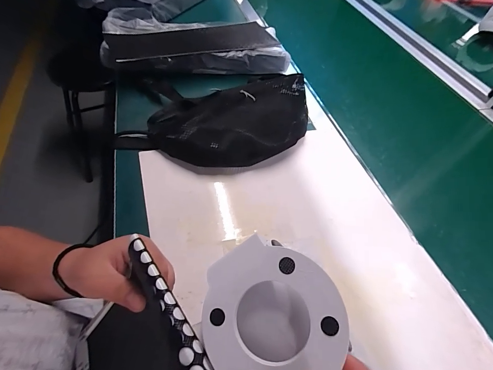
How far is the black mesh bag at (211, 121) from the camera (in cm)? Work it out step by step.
Endpoints: (116, 134), (307, 125)
True span ~ 30.8 cm
Apparent span = sqrt((307 - 116)**2 + (134 - 125)**2) = 191 px
Focal length ~ 270 px
Distance from the camera = focal length * true span / apparent span = 270 * 30.8 / 191 = 43.5 cm
